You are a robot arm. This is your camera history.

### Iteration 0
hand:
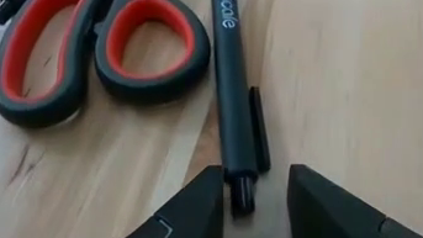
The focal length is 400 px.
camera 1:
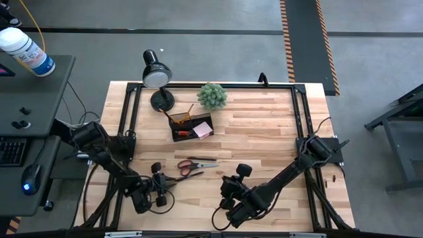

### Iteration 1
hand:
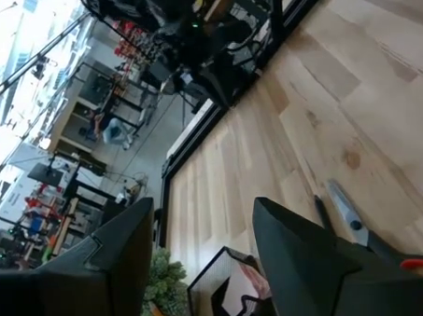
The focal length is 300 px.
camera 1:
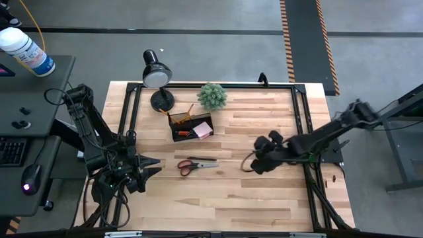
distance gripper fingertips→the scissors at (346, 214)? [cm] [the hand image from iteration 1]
The Euclidean distance from the gripper fingertips to the scissors at (346, 214) is 29.8 cm.

